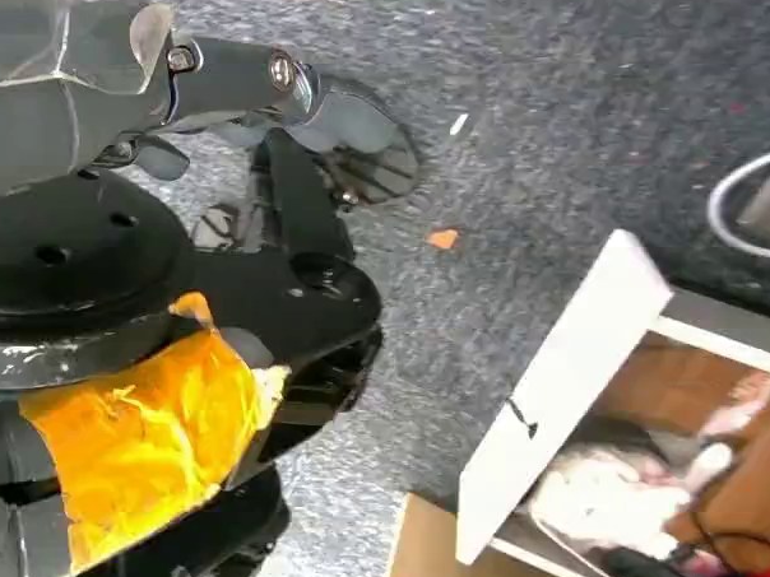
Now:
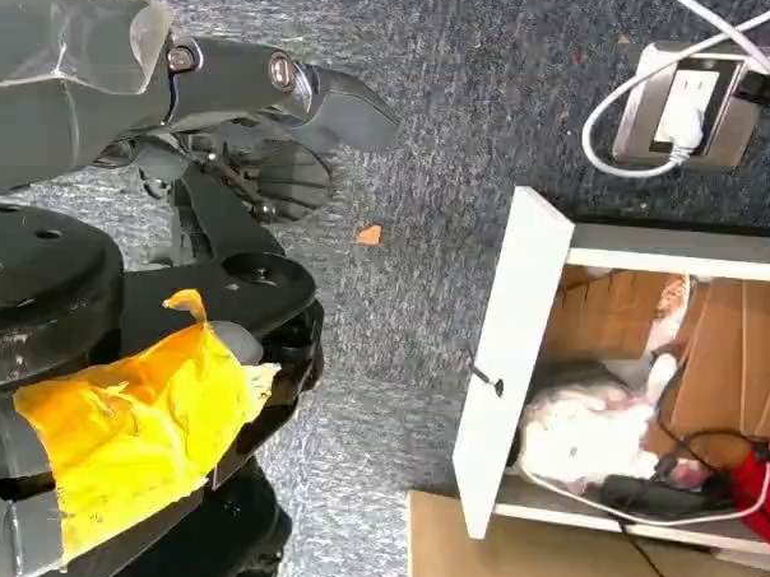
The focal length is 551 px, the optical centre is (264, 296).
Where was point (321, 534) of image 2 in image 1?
[311, 506]
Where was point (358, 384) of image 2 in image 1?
[388, 379]
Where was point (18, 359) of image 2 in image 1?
[63, 367]
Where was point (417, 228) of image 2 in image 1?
[495, 244]
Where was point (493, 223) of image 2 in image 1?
[579, 260]
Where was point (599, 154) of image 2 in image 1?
[724, 219]
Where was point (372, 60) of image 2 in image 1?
[502, 55]
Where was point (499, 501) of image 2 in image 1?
[497, 535]
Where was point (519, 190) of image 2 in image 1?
[619, 233]
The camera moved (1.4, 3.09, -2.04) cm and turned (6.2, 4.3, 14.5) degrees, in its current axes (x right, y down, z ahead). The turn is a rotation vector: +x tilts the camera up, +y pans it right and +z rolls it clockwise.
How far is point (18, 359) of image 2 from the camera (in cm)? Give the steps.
In image 1: (63, 367)
Lens distortion: small
With the camera's turn undone = (63, 367) rotated by (-6.2, -4.3, -14.5) degrees = (43, 488)
Disparity in y = 488 - 359 = 129 px
Pixels from centre = 488 - 296 = 192 px
Depth = (focal length · move down - pixels from centre · move ahead) / disparity = (551 · 3.09 - 192 · (-2.04)) / 129 = (1702.59 - (-391.68)) / 129 = 2094.27 / 129 = 16.2 cm
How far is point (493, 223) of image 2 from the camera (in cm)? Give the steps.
In image 1: (579, 260)
Lens distortion: small
With the camera's turn undone = (579, 260) rotated by (-6.2, -4.3, -14.5) degrees = (514, 250)
Disparity in y = 250 - 223 = 27 px
Pixels from centre = 250 - 296 = -46 px
Depth = (focal length · move down - pixels from centre · move ahead) / disparity = (551 · 3.09 - (-46) · (-2.04)) / 27 = (1702.59 - 93.84) / 27 = 1608.75 / 27 = 59.6 cm
